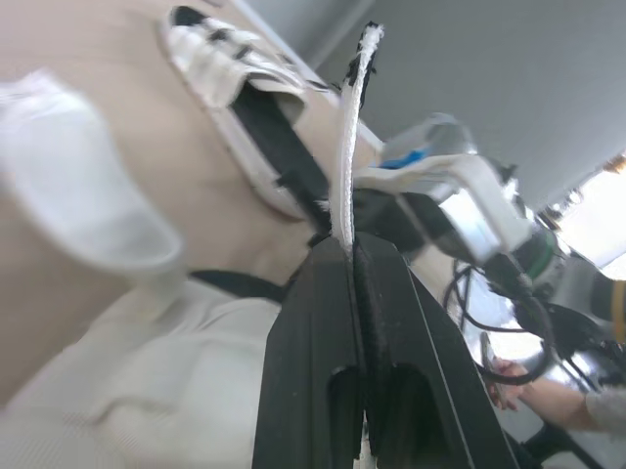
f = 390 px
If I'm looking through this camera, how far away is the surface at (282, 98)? 39.2 centimeters
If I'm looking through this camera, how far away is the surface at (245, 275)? 22.5 centimeters
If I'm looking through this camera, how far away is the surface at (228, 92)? 33.3 centimeters
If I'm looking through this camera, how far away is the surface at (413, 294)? 6.9 centimeters
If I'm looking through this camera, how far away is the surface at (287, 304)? 7.1 centimeters
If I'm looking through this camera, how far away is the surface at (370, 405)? 6.2 centimeters
